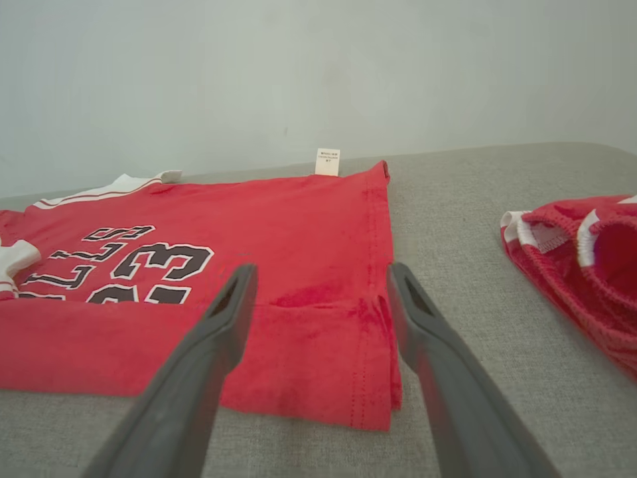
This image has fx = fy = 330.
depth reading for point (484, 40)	16.2 inches
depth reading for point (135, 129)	21.9 inches
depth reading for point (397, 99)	18.7 inches
